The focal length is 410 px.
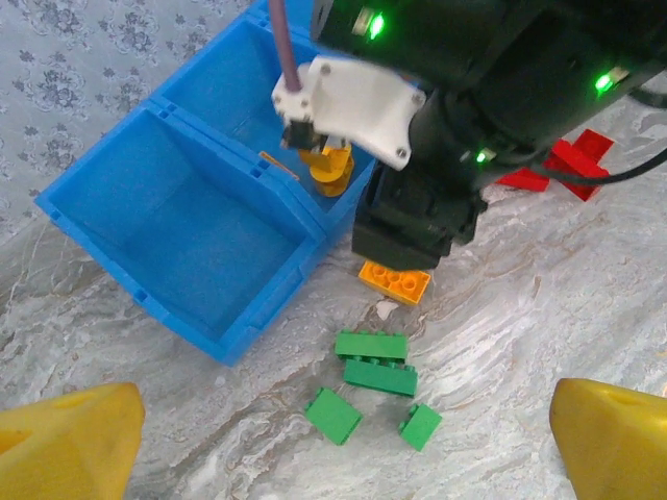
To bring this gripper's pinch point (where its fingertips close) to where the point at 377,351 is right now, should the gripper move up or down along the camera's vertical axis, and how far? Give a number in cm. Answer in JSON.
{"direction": "down", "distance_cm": 5.5}

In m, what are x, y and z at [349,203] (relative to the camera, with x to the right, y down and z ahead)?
(0.011, -0.047, 0.407)

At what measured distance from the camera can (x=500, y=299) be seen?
39.9cm

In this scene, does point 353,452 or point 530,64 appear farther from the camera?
point 353,452

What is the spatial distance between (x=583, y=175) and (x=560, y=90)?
0.30 metres

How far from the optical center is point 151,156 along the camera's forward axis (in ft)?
1.50

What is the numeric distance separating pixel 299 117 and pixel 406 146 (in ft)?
0.19

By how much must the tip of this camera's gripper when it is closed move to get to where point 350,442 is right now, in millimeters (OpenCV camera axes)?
(10, 137, 273)

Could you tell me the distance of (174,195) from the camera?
1.664ft

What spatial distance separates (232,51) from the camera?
46.9 cm

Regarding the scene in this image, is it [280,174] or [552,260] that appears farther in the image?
[552,260]

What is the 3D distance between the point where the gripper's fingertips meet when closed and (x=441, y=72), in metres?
0.12

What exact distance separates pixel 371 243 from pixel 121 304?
34.3 centimetres

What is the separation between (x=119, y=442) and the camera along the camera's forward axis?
0.09m

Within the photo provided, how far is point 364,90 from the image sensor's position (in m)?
0.22

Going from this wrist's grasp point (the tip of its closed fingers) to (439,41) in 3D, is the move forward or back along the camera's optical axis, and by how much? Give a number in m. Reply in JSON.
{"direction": "forward", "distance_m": 0.041}

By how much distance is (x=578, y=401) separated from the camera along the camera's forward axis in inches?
3.25

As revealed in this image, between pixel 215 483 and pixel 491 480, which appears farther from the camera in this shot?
pixel 215 483

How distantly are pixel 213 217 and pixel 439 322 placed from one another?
28.5cm

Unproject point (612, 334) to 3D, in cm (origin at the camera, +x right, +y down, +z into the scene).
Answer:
(25.0, 7.7, 37.0)

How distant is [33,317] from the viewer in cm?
46.9

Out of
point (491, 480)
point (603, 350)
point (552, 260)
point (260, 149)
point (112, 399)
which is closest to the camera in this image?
point (112, 399)

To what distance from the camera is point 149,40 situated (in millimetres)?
521

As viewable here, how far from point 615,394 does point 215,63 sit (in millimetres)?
491

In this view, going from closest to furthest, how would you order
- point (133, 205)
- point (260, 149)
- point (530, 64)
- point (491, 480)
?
1. point (530, 64)
2. point (491, 480)
3. point (133, 205)
4. point (260, 149)

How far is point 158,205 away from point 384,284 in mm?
296

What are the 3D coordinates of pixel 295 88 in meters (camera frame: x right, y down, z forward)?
(-0.023, -0.086, 0.215)
